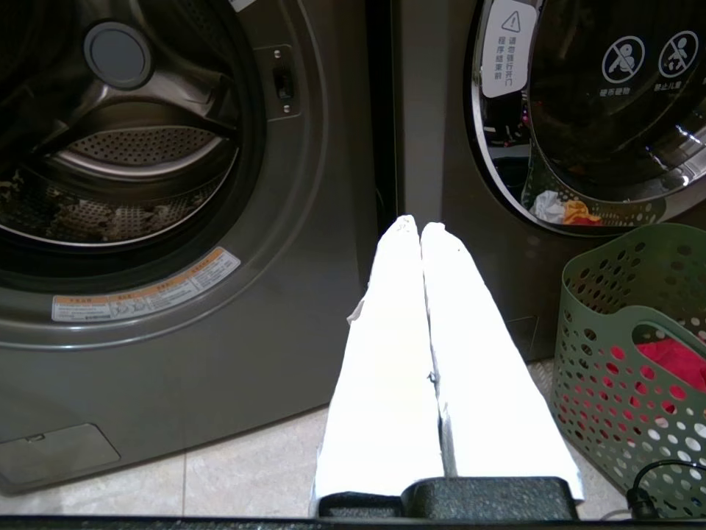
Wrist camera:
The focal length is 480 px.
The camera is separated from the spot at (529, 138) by 57.7 centimetres.
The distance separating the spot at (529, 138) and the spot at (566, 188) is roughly 10.7 centimetres.
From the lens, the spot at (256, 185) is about 60.0 centimetres away.
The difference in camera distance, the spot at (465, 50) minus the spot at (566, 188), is -12.9 centimetres.
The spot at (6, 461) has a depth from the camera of 72.0 centimetres.
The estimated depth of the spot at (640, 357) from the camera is 54.9 centimetres.
